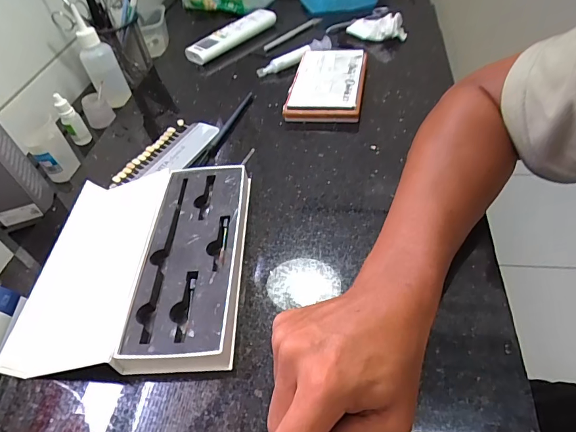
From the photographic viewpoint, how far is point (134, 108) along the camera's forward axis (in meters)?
0.63

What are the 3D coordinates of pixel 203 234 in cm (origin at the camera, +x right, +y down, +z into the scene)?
(-7.9, 1.7, 36.9)

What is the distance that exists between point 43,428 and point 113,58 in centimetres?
48.0

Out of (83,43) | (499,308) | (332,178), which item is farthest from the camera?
(83,43)

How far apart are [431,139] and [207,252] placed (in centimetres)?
22.4

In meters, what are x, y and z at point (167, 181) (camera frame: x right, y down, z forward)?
(-0.130, -0.037, 0.425)

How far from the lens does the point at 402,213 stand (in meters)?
0.31

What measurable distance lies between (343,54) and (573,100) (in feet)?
1.08

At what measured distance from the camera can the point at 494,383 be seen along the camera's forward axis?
0.27 metres

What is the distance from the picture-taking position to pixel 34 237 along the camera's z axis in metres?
0.48

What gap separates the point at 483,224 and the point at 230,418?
25.7cm

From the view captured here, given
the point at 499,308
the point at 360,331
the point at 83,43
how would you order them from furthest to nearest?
the point at 83,43 > the point at 499,308 > the point at 360,331

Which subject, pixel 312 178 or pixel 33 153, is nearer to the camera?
pixel 312 178

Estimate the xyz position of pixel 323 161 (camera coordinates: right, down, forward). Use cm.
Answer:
(4.0, -6.1, 44.7)

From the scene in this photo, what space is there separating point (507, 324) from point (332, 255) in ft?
0.48

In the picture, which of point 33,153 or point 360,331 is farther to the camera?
point 33,153

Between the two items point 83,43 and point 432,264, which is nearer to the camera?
point 432,264

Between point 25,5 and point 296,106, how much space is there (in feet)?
1.39

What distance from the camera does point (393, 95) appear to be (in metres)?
0.52

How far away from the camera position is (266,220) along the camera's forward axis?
40.2cm

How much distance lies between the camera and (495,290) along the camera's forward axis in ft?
1.04

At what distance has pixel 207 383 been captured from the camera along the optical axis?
0.985 feet

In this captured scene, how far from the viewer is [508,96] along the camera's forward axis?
326 mm
